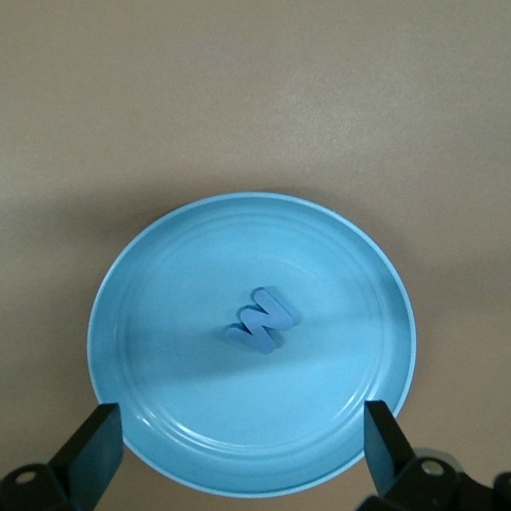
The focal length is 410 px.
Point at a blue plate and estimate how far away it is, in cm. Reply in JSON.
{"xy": [238, 409], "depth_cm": 27.5}
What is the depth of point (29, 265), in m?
0.257
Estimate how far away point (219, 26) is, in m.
0.234
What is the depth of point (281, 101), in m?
0.243
